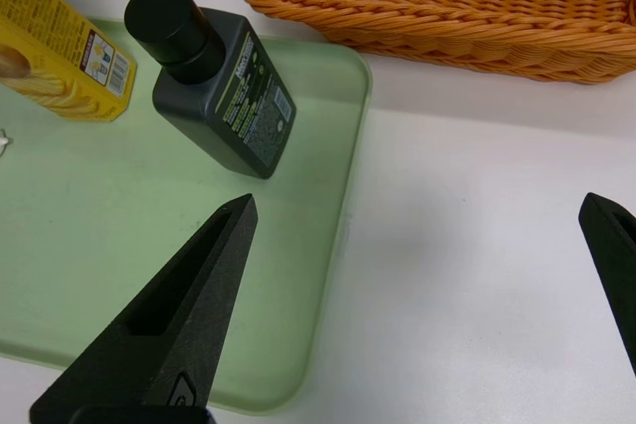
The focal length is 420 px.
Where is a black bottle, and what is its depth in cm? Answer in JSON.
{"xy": [219, 93], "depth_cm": 21.9}
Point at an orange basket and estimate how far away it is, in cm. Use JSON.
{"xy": [568, 35], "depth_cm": 22.8}
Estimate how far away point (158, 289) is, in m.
0.082
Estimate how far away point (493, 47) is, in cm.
27.1
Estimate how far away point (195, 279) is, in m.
0.089
